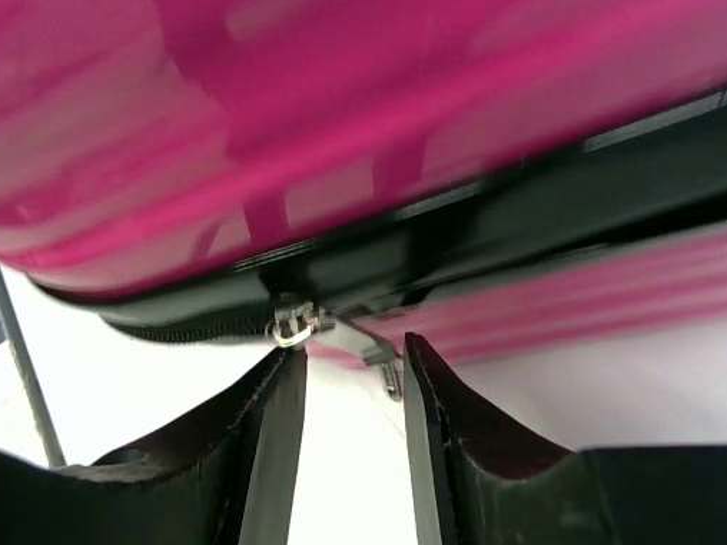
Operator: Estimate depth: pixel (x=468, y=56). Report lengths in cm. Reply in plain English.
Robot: Pixel (x=468, y=56) is at a depth of 7.2 cm.
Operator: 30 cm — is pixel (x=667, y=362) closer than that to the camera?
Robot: yes
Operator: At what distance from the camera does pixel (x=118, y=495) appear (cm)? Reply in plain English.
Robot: Measured from the camera, pixel (x=118, y=495) is 4.4 cm away.
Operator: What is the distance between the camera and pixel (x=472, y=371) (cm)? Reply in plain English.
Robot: Along the camera's viewing axis, pixel (x=472, y=371) is 22.3 cm out.
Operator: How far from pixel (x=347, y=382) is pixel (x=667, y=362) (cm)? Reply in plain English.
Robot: As the crow flies, pixel (x=667, y=362) to pixel (x=347, y=382) is 12.8 cm.
